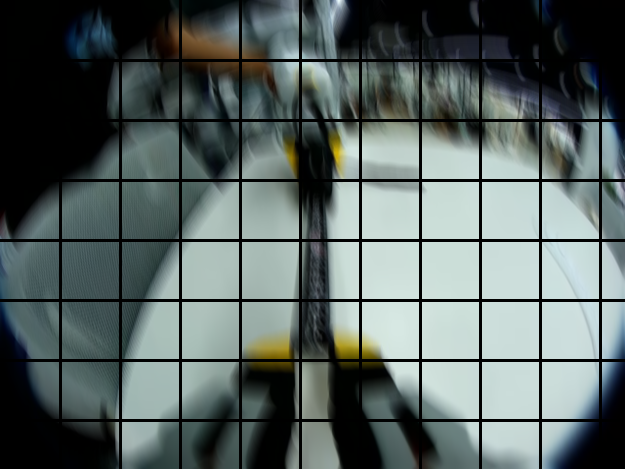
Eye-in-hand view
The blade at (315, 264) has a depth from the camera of 7.0 inches.
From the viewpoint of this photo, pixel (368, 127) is 141.7 inches away.
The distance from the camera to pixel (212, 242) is 9.5 inches.
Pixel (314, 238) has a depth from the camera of 8.0 inches.
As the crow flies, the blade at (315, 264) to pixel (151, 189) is 11.5 inches.
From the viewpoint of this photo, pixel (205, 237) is 9.9 inches away.
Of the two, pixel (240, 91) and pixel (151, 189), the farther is pixel (240, 91).
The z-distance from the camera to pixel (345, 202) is 10.9 inches.
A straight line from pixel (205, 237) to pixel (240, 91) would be 51.7 inches long.
